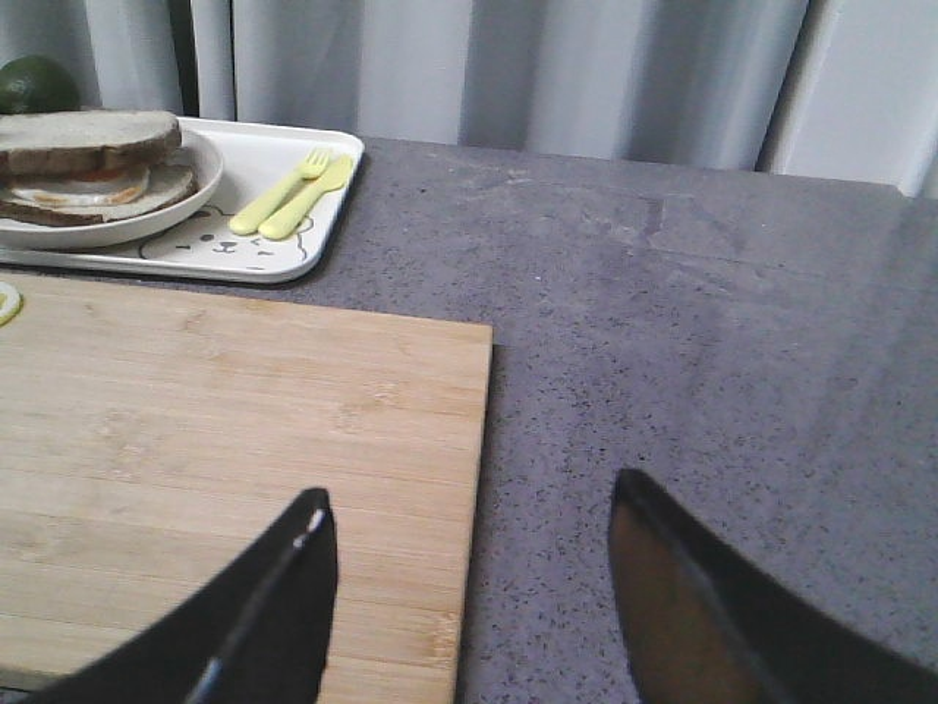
### what's the side-to-side gap from the fingers to the white tray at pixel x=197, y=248
Give it in metres. Round it.
0.19 left

### In the direction the gripper is pointing, how far off is the white tray, in metres? Round it.
0.40

